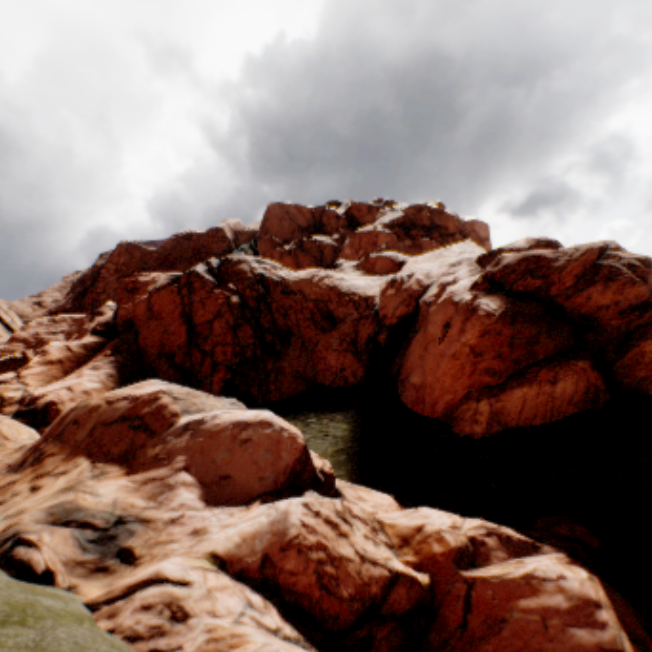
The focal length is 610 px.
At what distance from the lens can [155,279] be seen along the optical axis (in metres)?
46.7

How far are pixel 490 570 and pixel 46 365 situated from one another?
33.2 meters

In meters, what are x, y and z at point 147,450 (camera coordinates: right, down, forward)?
(-6.03, 4.30, 20.30)

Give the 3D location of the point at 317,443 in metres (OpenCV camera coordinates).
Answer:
(-0.45, 6.35, 32.03)

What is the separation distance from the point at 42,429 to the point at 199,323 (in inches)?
523

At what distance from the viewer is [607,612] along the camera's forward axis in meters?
17.3

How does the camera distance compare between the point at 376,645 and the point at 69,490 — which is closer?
the point at 376,645

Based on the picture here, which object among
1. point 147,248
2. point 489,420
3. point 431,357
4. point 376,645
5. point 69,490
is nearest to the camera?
point 376,645

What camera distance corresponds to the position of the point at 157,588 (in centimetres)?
1315

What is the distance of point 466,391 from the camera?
30368 mm

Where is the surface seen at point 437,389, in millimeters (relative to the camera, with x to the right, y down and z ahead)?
(5768, 3424, 31390)

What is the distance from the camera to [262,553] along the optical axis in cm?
1516

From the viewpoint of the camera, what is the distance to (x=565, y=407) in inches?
1126

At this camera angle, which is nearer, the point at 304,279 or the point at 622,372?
the point at 622,372

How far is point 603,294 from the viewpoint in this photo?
29.8 m

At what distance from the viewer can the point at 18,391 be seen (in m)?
37.3

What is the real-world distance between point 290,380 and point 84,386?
1289cm

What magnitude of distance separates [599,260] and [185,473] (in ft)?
76.5

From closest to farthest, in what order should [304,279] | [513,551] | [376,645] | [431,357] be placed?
[376,645] → [513,551] → [431,357] → [304,279]

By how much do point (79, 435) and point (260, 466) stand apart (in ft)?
25.2

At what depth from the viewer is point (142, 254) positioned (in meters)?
78.2

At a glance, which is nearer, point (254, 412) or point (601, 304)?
point (254, 412)

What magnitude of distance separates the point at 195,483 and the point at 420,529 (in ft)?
24.8
